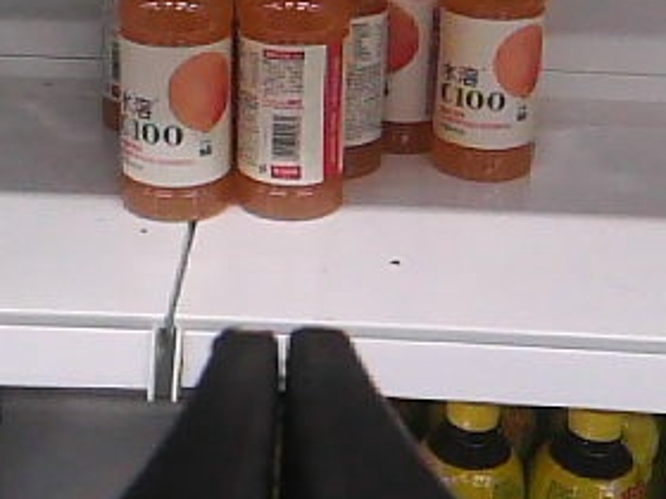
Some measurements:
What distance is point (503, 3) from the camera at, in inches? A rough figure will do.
Approximately 27 in.
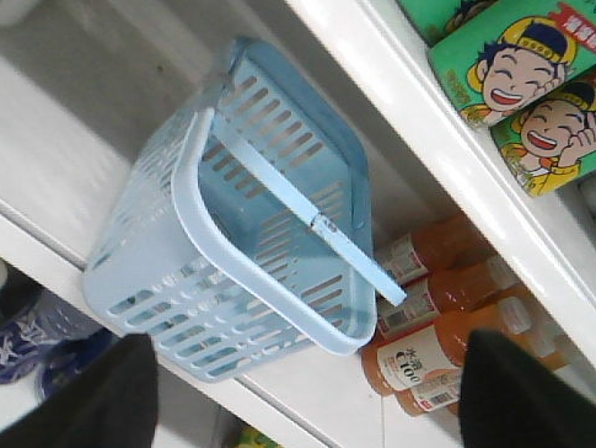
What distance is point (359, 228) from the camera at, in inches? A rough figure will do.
Approximately 22 in.
